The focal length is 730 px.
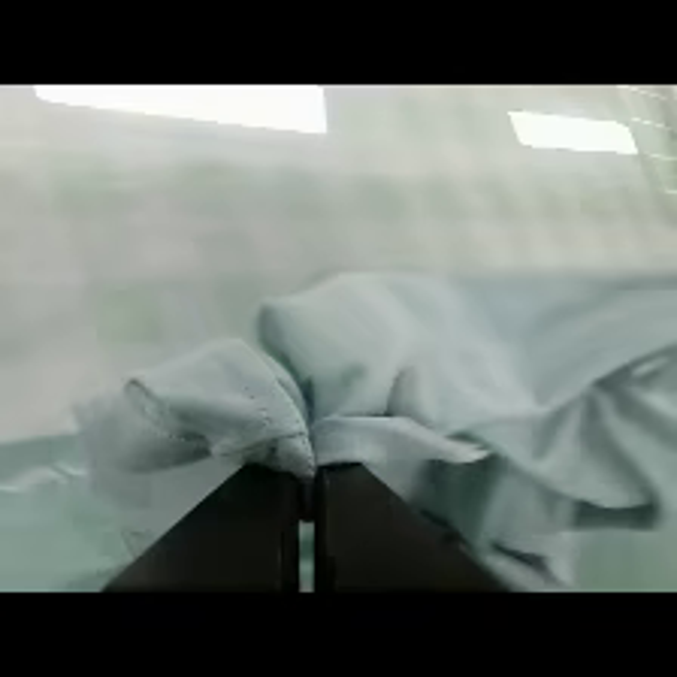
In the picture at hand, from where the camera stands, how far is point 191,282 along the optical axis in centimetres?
43.2

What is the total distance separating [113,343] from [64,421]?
0.169 ft

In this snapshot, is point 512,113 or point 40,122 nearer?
point 40,122

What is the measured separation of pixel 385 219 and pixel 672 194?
487 millimetres

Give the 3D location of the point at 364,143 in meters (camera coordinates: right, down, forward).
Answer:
(0.038, -0.163, 0.572)

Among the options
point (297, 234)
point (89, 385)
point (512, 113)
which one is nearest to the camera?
point (89, 385)

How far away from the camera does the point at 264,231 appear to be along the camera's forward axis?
0.480 meters

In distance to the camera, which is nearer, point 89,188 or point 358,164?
point 89,188

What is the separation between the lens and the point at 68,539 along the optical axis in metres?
0.339

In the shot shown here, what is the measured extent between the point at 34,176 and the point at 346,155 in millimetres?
243

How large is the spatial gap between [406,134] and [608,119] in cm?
35.6

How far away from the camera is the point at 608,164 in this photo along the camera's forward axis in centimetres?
79.7

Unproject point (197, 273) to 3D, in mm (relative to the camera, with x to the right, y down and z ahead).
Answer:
(-71, -46, 436)

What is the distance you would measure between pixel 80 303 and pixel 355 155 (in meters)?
0.266

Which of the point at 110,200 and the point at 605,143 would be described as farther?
the point at 605,143

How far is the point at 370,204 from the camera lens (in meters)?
0.551

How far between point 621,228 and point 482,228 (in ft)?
0.752

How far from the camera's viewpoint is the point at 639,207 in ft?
2.636

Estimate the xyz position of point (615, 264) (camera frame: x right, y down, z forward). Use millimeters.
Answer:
(302, -86, 731)

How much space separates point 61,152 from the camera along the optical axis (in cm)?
41.3

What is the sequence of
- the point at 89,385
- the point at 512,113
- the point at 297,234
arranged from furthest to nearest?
1. the point at 512,113
2. the point at 297,234
3. the point at 89,385

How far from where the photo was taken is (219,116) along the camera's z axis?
0.494m

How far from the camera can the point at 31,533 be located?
331 mm
